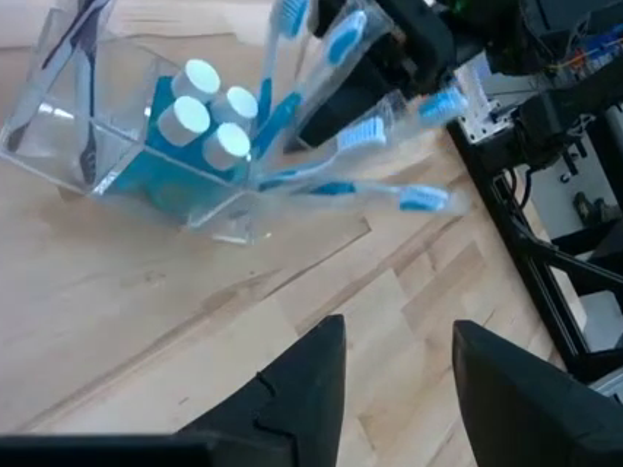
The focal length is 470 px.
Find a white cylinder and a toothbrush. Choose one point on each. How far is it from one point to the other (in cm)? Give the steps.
White cylinder: at (186, 117), depth ≈ 26.5 cm
Toothbrush: at (345, 38), depth ≈ 31.5 cm
Gap in the image plane ≈ 11.1 cm
Depth gap = 31.5 − 26.5 = 5.0 cm
Distance = √(gap in the image plane² + depth gap²) = √(11.1² + 5.0²) = 12.2 cm
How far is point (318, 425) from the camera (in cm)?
7.4
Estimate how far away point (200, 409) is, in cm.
31.7
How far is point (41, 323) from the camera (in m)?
0.267
